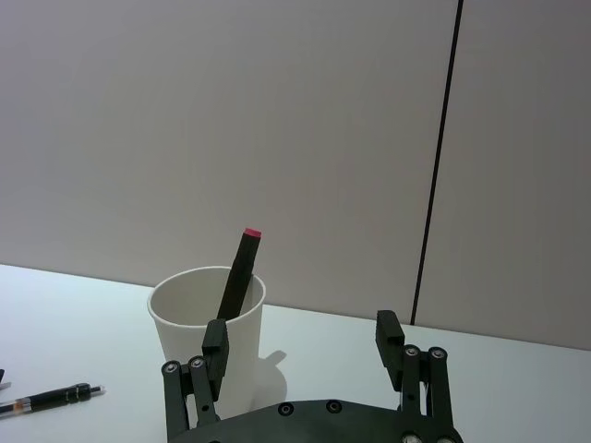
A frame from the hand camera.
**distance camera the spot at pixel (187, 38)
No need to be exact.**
Along the camera's viewing axis, the spot at pixel (187, 38) is 38 centimeters out.

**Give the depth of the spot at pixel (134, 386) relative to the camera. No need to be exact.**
In camera coordinates, the spot at pixel (134, 386) has a depth of 34 centimeters.

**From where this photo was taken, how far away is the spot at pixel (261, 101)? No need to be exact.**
The distance between the camera and the spot at pixel (261, 101) comes out to 38 centimeters.

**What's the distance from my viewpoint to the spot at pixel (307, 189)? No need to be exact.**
The photo places the spot at pixel (307, 189) at a depth of 41 centimeters.

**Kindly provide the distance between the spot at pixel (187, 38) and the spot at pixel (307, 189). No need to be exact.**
The distance of the spot at pixel (187, 38) from the spot at pixel (307, 189) is about 20 centimeters.

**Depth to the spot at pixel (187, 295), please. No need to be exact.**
The z-distance from the camera to the spot at pixel (187, 295) is 31 centimeters.

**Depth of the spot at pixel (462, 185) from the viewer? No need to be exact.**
The spot at pixel (462, 185) is at a depth of 36 centimeters.

